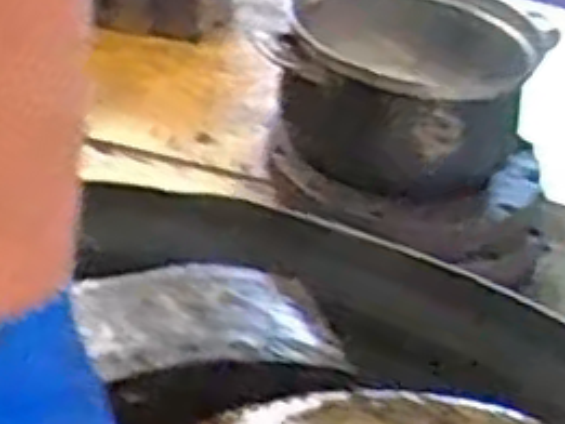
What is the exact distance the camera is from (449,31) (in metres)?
1.212

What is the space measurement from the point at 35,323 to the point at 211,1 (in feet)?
5.472

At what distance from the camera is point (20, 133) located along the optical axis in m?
0.279

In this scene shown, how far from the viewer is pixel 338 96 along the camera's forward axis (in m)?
1.072

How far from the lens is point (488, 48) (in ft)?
3.948

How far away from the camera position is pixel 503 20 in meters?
1.208

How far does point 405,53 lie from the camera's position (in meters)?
1.231

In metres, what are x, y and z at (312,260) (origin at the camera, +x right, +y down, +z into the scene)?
(0.014, 0.022, 0.550)

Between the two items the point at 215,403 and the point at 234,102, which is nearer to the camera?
the point at 215,403

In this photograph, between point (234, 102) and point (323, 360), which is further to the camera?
point (234, 102)

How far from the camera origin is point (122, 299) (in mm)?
486

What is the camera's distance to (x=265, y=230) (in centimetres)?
56.7

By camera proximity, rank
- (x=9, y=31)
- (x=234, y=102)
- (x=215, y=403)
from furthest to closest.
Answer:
(x=234, y=102) > (x=215, y=403) > (x=9, y=31)

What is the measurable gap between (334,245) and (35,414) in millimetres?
256

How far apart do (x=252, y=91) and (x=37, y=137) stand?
4.681ft

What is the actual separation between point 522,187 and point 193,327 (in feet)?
2.393

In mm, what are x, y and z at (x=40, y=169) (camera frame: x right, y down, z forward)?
(-57, -10, 288)

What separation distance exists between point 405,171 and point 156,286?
644mm

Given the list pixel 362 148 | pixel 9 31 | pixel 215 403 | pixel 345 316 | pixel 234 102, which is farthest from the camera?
pixel 234 102

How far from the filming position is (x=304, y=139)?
1157mm

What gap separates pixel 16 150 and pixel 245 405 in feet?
0.648

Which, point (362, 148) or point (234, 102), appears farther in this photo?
point (234, 102)

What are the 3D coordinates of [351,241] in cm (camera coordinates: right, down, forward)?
(3.0, 1.3, 53.8)
